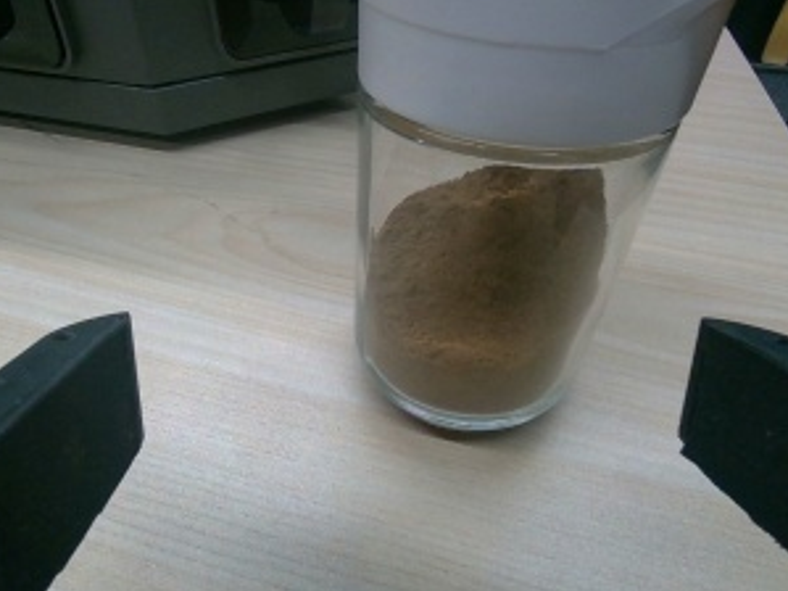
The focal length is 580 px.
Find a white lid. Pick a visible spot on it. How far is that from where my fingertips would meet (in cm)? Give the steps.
Where the fingertips would meet: at (400, 328), depth ≈ 11.2 cm
White lid: at (552, 64), depth ≈ 8.3 cm
Ahead = object depth − fingertip depth = 8.3 − 11.2 = -2.9 cm
Right of the fingertips ≈ 2.0 cm
Down from the fingertips ≈ -4.0 cm
Distance = √(ahead² + right² + down²) = √((-2.9)² + 2.0² + (-4.0)²) = 5.3 cm
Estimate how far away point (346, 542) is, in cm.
11.9
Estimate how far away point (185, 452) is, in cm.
13.5
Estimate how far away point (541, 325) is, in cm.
11.6
